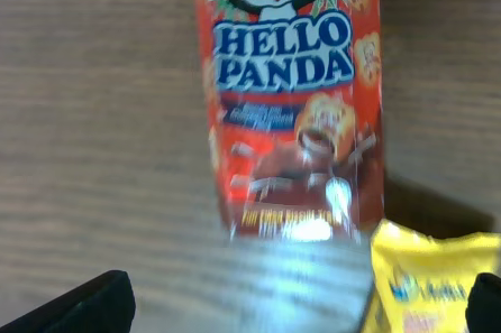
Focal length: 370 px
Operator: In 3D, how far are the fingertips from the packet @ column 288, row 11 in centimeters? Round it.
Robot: 9 centimetres.
